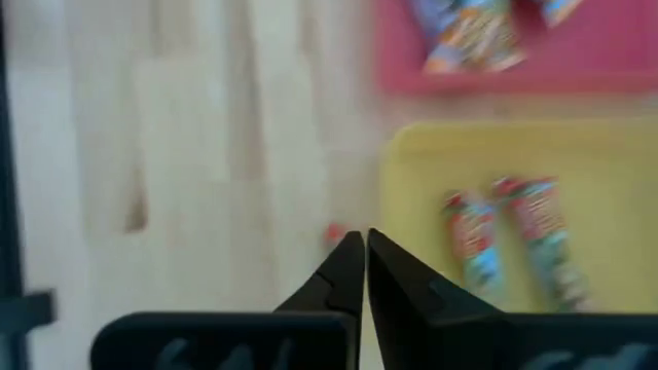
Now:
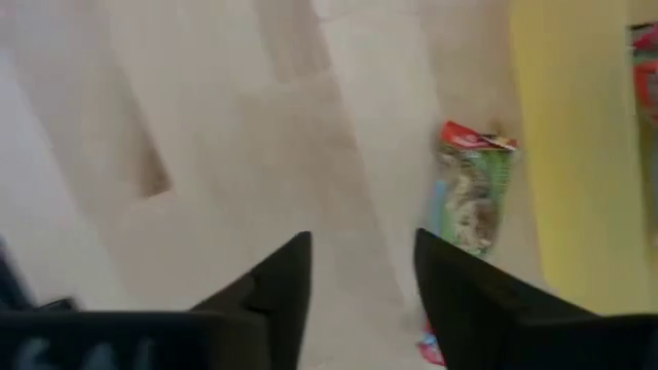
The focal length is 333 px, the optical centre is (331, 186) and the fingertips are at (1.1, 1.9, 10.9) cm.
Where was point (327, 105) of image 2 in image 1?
[259, 199]
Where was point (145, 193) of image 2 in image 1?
[128, 227]
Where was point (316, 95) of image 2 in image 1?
[252, 191]
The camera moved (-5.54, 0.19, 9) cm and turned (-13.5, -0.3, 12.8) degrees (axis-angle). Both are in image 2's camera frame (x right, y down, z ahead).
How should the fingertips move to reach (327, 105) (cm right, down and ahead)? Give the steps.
Same point in image 1: (259, 199)
Lens distortion: small
With the camera's turn undone = (259, 199) rotated by (13.5, 0.3, -12.8) degrees = (256, 136)
Shift in x = 256 − 327 = -71 px
Pixels from centre = 256 − 331 = -75 px
Depth = (focal length × move right − pixels from centre × move ahead) ÷ shift = (333 × (-5.54) − (-75) × 9) ÷ (-71) = (-1844.82 − (-675)) ÷ (-71) = -1169.82 ÷ (-71) = 16.5 cm
Right of the camera = (x − centre x) × depth ÷ focal length = (327 − 331) × 16.5 ÷ 333 = -0.2 cm
Down from the camera = (y − centre y) × depth ÷ focal length = (105 − 186) × 16.5 ÷ 333 = -4.0 cm
From the fingertips = (right, down, depth) − fingertips = (-0.2, -4.0, 16.5) − (1.1, 1.9, 10.9) = (-1.3, -5.9, 5.6) cm
Would the fingertips close on that exact spot? no
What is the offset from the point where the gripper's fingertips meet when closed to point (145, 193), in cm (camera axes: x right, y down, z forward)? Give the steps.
Same point in image 1: (128, 227)
Lens distortion: small
With the camera's turn undone = (128, 227) rotated by (13.5, 0.3, -12.8) degrees = (139, 192)
Shift in x = 139 − 145 = -6 px, too small to triangulate
Depth by eye ≈ 16.5 cm
Right of the camera = (x − centre x) × depth ÷ focal length = (145 − 331) × 16.5 ÷ 333 = -9.2 cm
Down from the camera = (y − centre y) × depth ÷ focal length = (193 − 186) × 16.5 ÷ 333 = 0.3 cm
From the fingertips = (right, down, depth) − fingertips = (-9.2, 0.3, 16.5) − (1.1, 1.9, 10.9) = (-10.3, -1.6, 5.6) cm
Would the fingertips close on that exact spot? no
